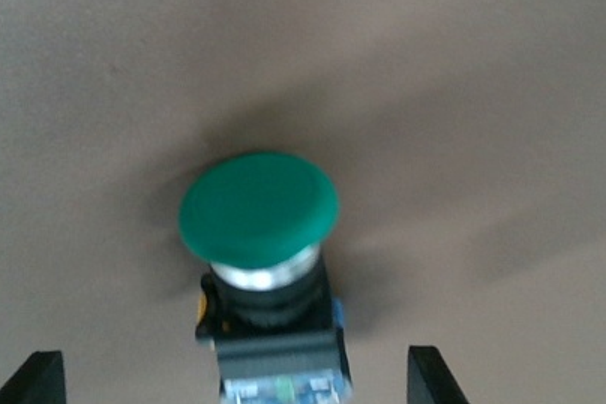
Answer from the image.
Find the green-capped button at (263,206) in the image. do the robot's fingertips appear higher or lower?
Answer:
lower
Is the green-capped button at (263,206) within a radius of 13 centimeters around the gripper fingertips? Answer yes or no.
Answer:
yes
